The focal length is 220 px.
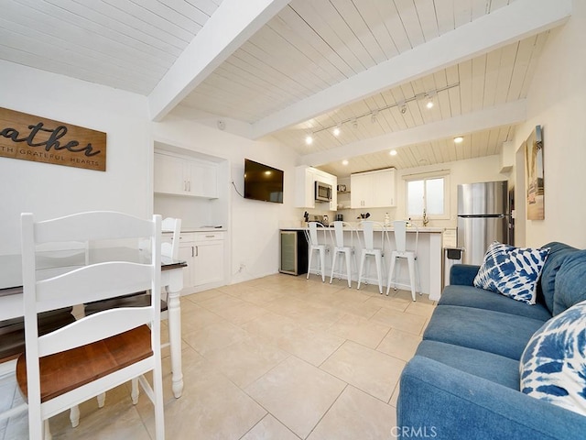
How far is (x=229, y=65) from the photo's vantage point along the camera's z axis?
8.09ft

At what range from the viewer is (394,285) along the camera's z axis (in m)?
3.44

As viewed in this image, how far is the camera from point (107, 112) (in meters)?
2.51

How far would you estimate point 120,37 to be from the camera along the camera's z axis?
6.37ft

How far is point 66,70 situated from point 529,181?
5.15 meters

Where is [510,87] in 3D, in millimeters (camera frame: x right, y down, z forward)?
(2655, -1615, 2689)

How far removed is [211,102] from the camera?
3.17 m

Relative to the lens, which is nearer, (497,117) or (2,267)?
(2,267)

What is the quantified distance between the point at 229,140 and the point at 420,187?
176 inches

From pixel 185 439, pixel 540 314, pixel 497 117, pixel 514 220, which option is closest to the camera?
pixel 185 439

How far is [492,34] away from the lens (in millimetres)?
1817

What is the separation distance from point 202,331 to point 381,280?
7.79 feet

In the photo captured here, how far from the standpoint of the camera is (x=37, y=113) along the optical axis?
83.4 inches

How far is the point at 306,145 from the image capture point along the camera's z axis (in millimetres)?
4691

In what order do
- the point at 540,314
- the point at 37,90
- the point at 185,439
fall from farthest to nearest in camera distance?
the point at 37,90, the point at 540,314, the point at 185,439

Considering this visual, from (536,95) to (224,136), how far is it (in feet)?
13.1

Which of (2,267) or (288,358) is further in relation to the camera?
(288,358)

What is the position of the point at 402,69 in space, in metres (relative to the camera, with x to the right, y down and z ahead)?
(1.11, -1.53, 2.23)

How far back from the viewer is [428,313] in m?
2.43

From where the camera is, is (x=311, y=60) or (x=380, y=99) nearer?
(x=311, y=60)

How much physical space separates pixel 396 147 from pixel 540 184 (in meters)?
1.99

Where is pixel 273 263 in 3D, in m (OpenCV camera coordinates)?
(-0.40, 0.87, 4.43)

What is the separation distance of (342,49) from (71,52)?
2.56 metres
